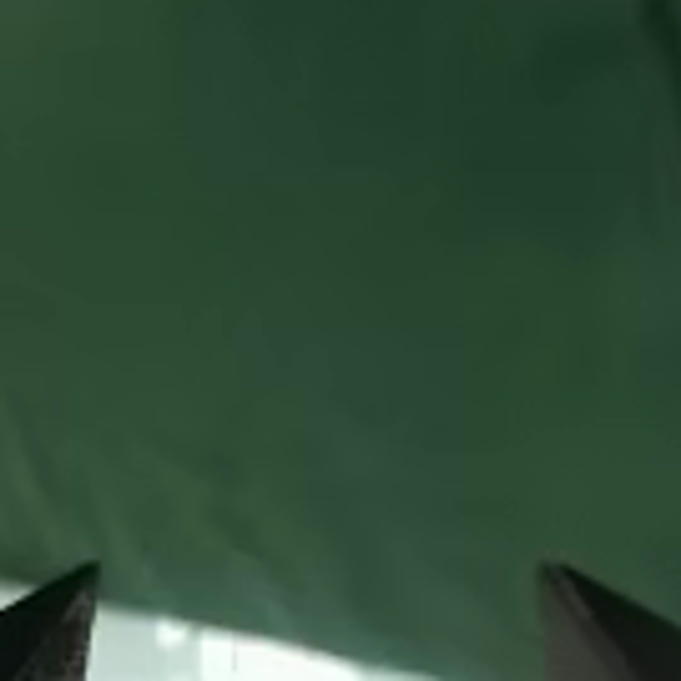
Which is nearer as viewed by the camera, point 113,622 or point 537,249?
point 537,249

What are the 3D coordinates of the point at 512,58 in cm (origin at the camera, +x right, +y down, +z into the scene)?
(3.6, -6.0, 24.7)

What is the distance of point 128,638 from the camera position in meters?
0.384

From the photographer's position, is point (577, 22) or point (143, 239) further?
point (143, 239)

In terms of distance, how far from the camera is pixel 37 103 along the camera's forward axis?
325 mm

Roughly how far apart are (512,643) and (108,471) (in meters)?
0.140

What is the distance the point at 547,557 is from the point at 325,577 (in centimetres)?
7.3

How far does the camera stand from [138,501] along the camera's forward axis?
1.165ft

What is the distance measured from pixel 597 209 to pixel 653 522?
0.227 feet

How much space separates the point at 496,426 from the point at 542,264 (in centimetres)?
4.1

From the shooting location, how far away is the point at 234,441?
1.064 feet

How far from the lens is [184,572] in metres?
0.356

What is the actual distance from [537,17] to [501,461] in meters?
0.100

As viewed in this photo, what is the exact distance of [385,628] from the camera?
1.016ft

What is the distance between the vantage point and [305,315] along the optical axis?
0.977ft

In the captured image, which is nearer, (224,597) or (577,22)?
(577,22)

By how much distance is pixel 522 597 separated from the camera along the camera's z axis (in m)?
0.277

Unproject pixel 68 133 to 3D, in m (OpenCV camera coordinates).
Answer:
(-0.076, -0.058, 0.322)

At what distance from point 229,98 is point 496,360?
0.312ft

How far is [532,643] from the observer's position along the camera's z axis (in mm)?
279

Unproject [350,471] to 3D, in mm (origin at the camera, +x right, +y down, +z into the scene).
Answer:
(3, 35, 303)
